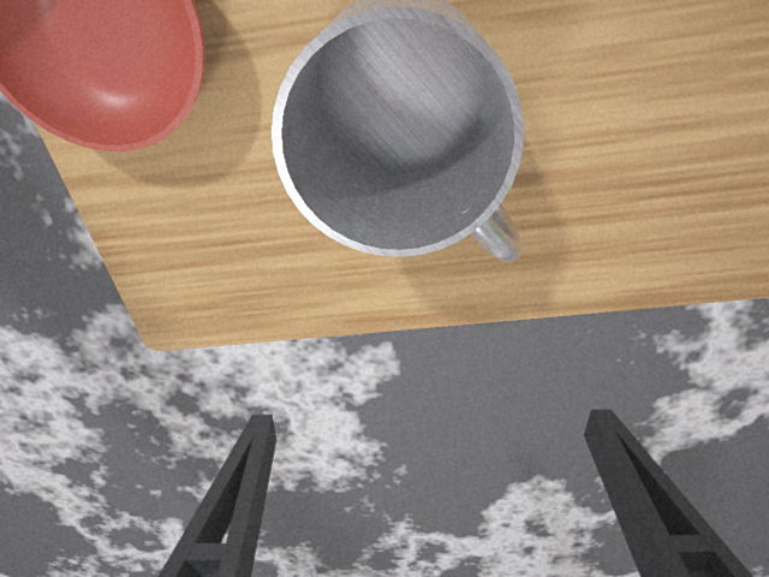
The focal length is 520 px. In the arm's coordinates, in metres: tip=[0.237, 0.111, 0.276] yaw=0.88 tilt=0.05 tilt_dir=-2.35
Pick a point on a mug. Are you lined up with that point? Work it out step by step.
Mug: at (401, 131)
Spot straight below the gripper: (418, 144)
Offset right in the picture ≈ -0.009 m
Offset up in the picture ≈ 0.006 m
Picture right, in the arm's axes = (cos(yaw), sin(yaw)) = (cos(0.88), sin(0.88)) = (0.637, 0.771)
Picture up, in the arm's axes = (-sin(yaw), cos(yaw)) = (-0.771, 0.637)
Move = offset right * picture right + offset up * picture up = -0.009 * (0.637, 0.771) + 0.006 * (-0.771, 0.637) = (-0.010, -0.003) m
Target = tip + move = (0.237, 0.111) + (-0.010, -0.003) = (0.227, 0.108) m
Distance to move = sqrt((-0.010)^2 + (-0.003)^2) = 0.010 m
Lined up (within 0.02 m)? 0.010 < 0.02, so yes
